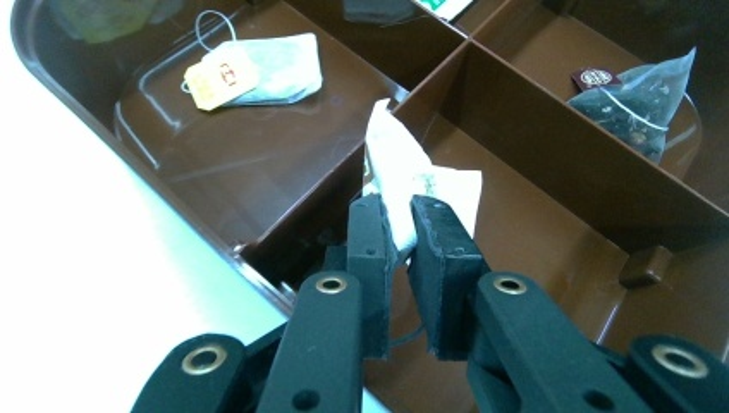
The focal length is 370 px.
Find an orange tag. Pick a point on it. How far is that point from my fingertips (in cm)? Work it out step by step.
Where the fingertips would meet: pixel (398, 228), depth ≈ 11.2 cm
Orange tag: pixel (220, 78), depth ≈ 17.8 cm
Forward = object depth − fingertip depth = 17.8 − 11.2 = 6.6 cm
Right of the fingertips ≈ -7.9 cm
Down from the fingertips ≈ -6.8 cm
Straight-line distance = √(forward² + right² + down²) = √(6.6² + (-7.9)² + (-6.8)²) = 12.3 cm
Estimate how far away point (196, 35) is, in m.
0.190
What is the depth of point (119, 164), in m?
0.170
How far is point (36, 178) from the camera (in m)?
0.164
